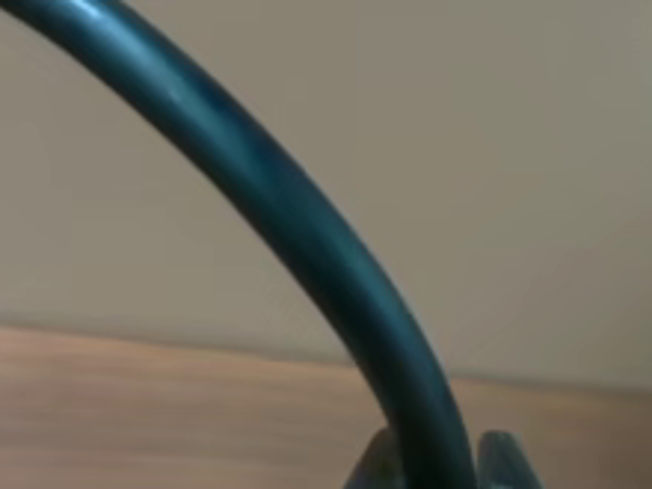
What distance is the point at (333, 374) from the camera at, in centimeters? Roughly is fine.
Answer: 75
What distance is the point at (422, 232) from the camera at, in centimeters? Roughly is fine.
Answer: 69
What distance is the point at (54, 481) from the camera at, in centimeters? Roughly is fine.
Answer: 61
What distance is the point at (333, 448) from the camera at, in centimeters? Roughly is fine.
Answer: 70
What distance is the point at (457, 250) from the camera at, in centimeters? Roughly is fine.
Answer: 71
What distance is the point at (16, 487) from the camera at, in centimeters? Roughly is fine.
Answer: 60
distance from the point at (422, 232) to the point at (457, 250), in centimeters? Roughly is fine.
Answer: 3
